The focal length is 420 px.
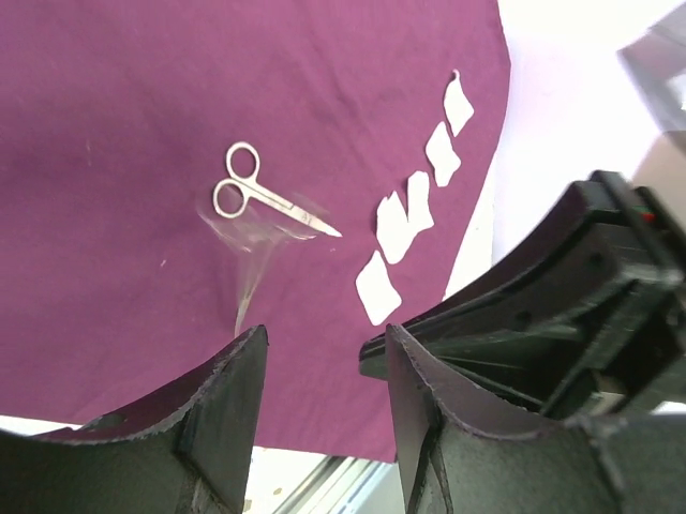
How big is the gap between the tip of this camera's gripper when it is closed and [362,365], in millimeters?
56

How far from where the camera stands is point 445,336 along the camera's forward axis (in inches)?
6.79

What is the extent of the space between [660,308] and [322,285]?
0.283 meters

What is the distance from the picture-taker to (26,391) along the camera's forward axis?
212 millimetres

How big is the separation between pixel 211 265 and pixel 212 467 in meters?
0.217

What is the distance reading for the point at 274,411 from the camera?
0.364 m

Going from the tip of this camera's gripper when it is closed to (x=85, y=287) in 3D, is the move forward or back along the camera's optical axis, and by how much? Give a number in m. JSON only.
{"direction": "forward", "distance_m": 0.077}

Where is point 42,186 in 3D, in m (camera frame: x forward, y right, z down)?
(0.202, -0.151, -0.036)

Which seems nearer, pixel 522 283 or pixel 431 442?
pixel 431 442

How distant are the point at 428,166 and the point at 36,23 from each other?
0.387 meters

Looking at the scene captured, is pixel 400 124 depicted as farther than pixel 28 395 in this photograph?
Yes

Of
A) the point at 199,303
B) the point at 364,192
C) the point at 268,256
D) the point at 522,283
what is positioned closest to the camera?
the point at 522,283

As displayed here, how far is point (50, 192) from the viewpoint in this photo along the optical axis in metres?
0.205

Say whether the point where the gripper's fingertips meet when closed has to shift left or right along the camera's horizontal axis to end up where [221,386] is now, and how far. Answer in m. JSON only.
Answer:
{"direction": "left", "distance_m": 0.020}

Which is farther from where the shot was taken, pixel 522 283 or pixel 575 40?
pixel 575 40

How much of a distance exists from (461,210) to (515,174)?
6.87 inches

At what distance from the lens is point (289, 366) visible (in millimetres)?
369

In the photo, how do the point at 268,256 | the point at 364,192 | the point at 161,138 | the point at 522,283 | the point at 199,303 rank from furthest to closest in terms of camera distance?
the point at 364,192, the point at 268,256, the point at 199,303, the point at 161,138, the point at 522,283

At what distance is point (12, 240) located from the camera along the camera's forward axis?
0.197 metres

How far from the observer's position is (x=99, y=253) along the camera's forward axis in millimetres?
228

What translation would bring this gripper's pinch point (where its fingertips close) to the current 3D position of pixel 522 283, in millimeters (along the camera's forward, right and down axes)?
(13, 75, -16)

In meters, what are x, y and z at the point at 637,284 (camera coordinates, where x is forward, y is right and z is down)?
(0.124, 0.086, 0.007)

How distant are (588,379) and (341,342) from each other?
29.3 centimetres

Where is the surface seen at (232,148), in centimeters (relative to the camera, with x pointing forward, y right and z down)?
(28.2, -8.0, -7.6)

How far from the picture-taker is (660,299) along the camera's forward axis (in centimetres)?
12.7

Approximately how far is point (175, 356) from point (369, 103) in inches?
10.78

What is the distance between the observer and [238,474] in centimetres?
10.6
